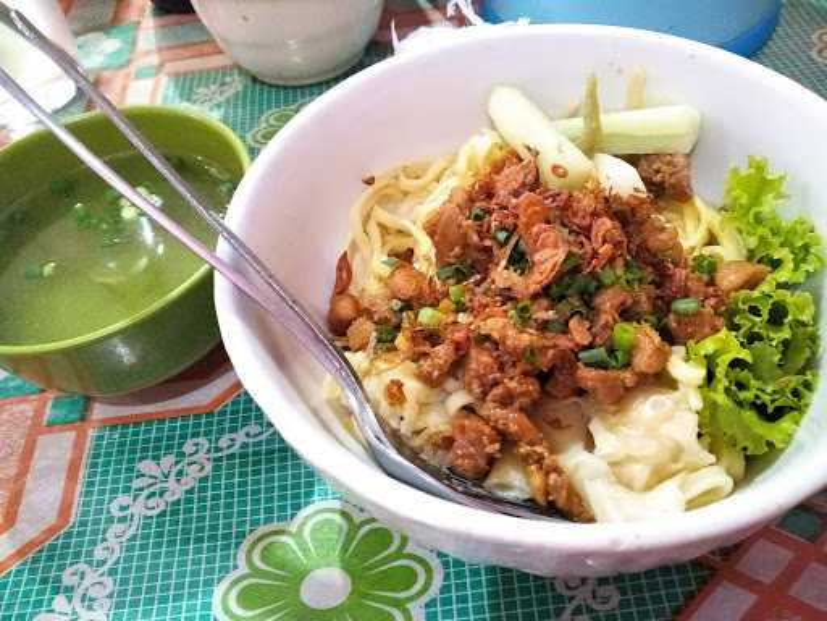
Query: Estimate the distance from the camera to the curly green lettuce leaf near (747, 397). Use centimeters.
Result: 33.4 cm
Query: How much distance separates the camera from point (491, 356) (centimeters)?
Result: 34.6 cm
Query: How much distance separates the camera from point (703, 112) (centimeters)?
Result: 39.2 cm
Query: How far is the curly green lettuce leaf near (747, 397) away from point (491, 356) (centimeters)?
Result: 7.2 cm
Query: What's the spatial distance between point (703, 112) and point (546, 89) (centimeters)?
Result: 5.4 cm
Query: Distance from camera to point (546, 89): does it exceed 18 cm?
Result: Yes
Query: How far away from the viewer does point (428, 283) sit (centimeters)?
Result: 37.7 cm
